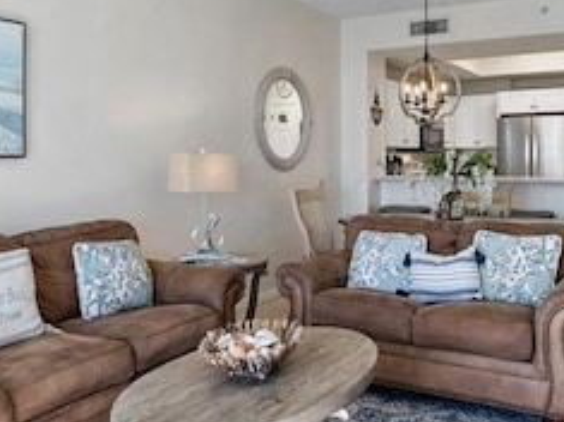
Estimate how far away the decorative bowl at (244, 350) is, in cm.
225.2
